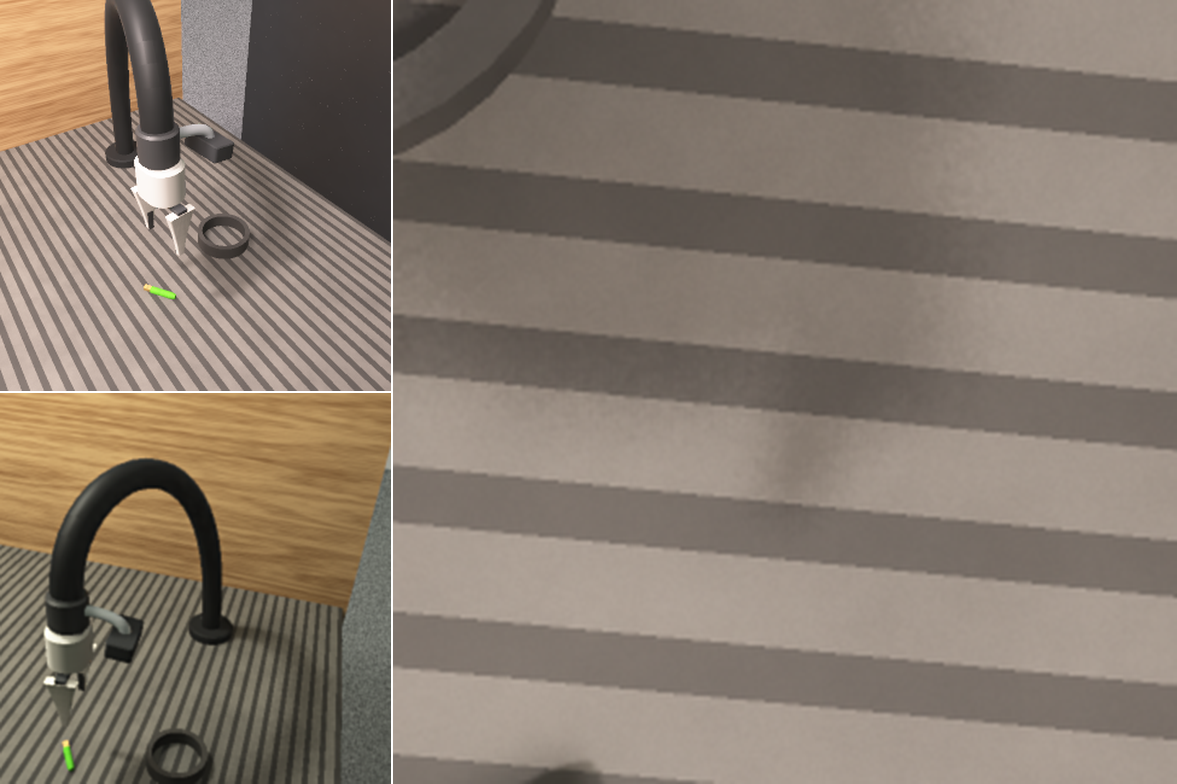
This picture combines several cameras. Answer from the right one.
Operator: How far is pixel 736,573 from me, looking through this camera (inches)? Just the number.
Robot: 9.4
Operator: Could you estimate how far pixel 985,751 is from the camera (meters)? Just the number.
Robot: 0.248
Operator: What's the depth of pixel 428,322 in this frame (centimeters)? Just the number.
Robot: 22.8
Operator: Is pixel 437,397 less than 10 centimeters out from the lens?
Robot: No.
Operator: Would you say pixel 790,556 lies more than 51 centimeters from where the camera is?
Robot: No.
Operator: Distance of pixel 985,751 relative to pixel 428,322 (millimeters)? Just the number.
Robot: 116
